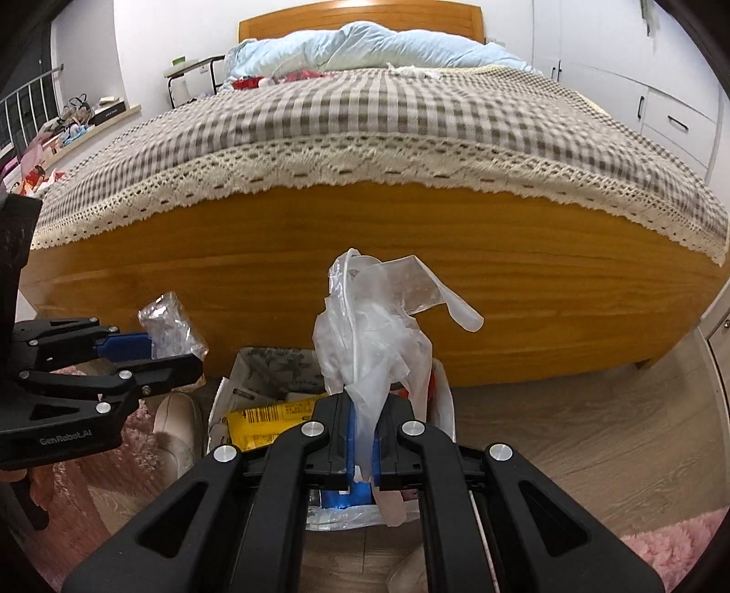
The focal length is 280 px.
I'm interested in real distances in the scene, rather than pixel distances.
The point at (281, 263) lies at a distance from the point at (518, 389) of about 48 centimetres.
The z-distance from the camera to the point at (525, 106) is 16 centimetres.
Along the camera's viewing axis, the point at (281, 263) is 23 centimetres out.
